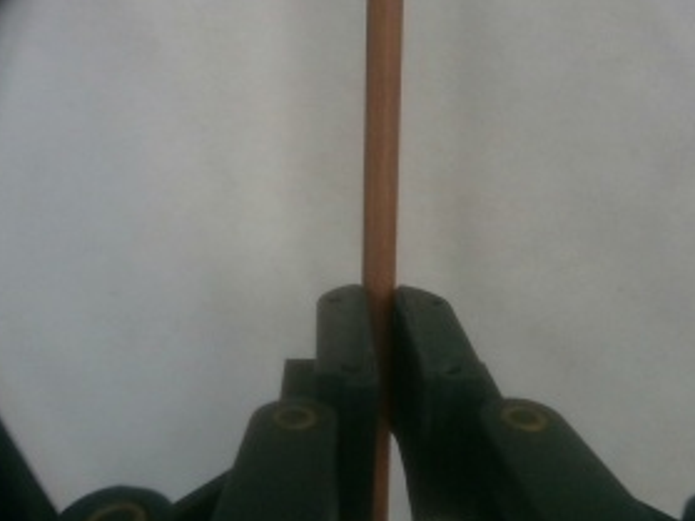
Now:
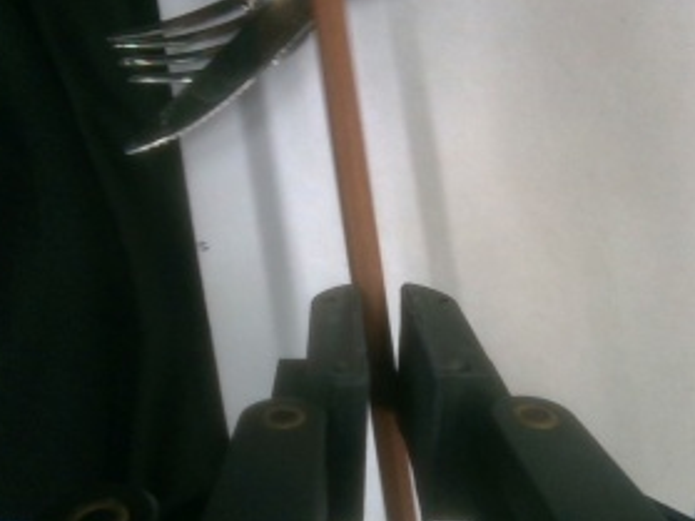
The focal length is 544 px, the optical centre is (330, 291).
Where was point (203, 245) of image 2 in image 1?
out of view
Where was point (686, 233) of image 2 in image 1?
[485, 92]
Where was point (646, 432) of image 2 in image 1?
[534, 336]
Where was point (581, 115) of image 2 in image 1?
[309, 17]
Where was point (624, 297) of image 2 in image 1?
[443, 196]
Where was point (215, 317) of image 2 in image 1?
[6, 405]
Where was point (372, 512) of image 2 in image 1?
out of view
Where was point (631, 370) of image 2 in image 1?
[486, 273]
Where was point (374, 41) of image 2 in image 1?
[52, 40]
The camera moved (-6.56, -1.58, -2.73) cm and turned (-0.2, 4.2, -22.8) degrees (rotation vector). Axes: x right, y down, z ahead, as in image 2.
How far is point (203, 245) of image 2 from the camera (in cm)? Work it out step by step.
In image 1: out of view, so can't triangulate
Depth by eye ≈ 16.2 cm
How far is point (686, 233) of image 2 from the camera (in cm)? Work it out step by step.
In image 1: (485, 92)
Lens distortion: small
Without the rotation = (485, 92) rotated by (0.2, -4.2, 22.8) degrees = (507, 161)
Parallax in x = 507 - 686 = -179 px
Pixels from centre = 507 - 330 = 177 px
Depth = (focal length * move right - pixels from centre * move ahead) / parallax = (544 * (-6.56) - 177 * (-2.73)) / (-179) = (-3568.64 - (-483.21)) / (-179) = -3085.43 / (-179) = 17.2 cm
